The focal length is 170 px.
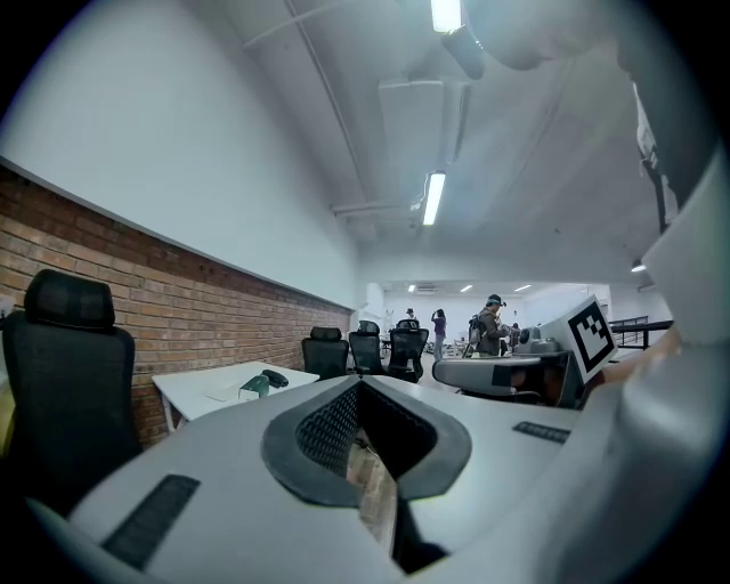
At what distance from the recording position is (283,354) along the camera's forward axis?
1.56m

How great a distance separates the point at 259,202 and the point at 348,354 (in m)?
1.63

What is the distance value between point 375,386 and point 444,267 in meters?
3.77

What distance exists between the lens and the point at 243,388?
549 millimetres

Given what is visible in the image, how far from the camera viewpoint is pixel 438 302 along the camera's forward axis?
14.449 ft

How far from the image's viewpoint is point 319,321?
7.759 ft

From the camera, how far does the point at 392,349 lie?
6.270 ft

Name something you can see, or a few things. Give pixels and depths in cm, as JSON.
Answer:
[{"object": "packet", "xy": [253, 387], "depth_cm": 57.7}]

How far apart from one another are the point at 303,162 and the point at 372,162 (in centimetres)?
88.5

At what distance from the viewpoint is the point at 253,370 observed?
3.227 feet

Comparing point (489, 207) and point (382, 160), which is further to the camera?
point (489, 207)

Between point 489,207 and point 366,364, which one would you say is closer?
point 366,364

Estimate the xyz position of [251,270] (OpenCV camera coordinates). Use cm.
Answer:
(-75.2, -14.6, 106.3)

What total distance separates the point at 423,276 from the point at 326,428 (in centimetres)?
367.3

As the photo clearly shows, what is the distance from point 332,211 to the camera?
7.907ft

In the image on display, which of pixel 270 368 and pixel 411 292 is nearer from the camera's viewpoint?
pixel 270 368

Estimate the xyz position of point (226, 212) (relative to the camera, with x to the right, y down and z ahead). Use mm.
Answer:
(-806, -477, 821)

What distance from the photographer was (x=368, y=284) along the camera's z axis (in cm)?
377.1
